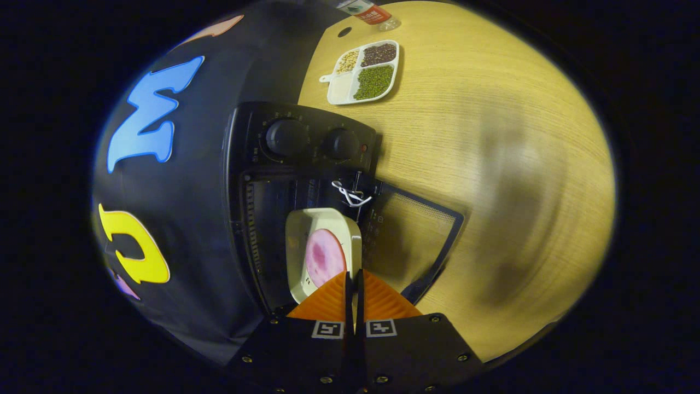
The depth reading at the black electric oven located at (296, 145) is 13.8 cm.
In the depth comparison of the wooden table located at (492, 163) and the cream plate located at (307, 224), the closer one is the wooden table.
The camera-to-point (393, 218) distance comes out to 19.6 cm.
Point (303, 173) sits 17.2 cm from the camera.
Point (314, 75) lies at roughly 33.0 cm from the camera.
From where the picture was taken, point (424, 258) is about 17.0 cm away.
